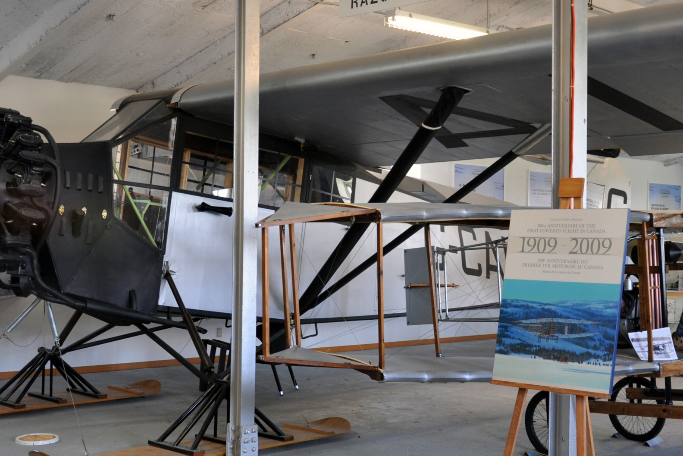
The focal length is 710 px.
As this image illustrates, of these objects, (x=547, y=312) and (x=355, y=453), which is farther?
(x=355, y=453)

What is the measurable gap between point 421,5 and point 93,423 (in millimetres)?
6295

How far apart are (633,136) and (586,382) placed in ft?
14.2

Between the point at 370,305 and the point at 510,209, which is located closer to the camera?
the point at 510,209

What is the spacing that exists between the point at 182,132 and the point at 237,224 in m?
1.92

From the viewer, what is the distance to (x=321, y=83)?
5.68 metres

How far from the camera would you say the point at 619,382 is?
205 inches

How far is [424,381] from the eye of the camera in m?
4.09

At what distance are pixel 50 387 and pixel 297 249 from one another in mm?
2731

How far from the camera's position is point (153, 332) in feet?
21.1

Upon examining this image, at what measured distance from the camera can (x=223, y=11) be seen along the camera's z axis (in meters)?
8.07

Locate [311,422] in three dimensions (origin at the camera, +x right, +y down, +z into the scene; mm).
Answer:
(-259, 1659, 6118)

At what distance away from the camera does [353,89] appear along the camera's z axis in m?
5.57

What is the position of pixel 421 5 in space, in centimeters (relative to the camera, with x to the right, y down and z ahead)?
(103, -284, 908)

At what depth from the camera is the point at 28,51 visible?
736 cm

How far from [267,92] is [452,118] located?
175 cm

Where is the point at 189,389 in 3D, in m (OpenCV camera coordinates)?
(-1.66, 1.75, 7.68)

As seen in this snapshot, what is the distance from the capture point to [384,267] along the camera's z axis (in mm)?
9280

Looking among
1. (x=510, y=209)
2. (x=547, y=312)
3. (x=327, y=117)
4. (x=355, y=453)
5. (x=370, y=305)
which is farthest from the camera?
(x=370, y=305)

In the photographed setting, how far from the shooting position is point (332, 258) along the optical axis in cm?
600

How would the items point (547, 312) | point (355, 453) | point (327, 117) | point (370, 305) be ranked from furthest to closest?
1. point (370, 305)
2. point (327, 117)
3. point (355, 453)
4. point (547, 312)

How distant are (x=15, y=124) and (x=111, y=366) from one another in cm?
477

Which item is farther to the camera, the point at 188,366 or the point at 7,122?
the point at 188,366
